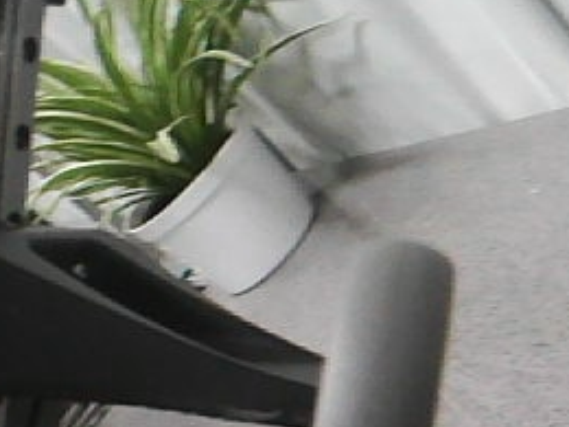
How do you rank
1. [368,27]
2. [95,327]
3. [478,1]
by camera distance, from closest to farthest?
[95,327] < [478,1] < [368,27]

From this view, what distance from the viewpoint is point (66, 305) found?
0.589 feet

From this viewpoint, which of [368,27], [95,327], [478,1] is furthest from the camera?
[368,27]

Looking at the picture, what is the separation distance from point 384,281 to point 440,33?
0.852 meters

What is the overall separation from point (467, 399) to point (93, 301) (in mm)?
536

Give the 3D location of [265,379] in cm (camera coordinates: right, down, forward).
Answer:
(-0.3, 2.7, 17.1)

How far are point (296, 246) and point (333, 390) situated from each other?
1.057 m

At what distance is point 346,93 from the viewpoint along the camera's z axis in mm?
1098

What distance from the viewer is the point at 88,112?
3.647 feet

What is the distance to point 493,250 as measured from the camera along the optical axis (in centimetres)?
81.2

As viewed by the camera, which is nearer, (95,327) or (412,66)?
(95,327)

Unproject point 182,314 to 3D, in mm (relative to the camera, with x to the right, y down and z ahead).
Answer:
(-19, 19, 208)

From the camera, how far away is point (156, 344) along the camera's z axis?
17.6cm

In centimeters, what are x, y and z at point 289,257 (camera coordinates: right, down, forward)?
(0.6, 4.7, 114.6)

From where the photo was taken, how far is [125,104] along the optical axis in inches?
43.76

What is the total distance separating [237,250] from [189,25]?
22.8cm

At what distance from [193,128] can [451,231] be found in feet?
1.113

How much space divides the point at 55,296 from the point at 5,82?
1.46 inches

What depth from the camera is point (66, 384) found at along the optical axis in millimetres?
180

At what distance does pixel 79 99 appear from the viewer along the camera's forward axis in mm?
1104

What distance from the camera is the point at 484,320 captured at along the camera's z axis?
74.3cm
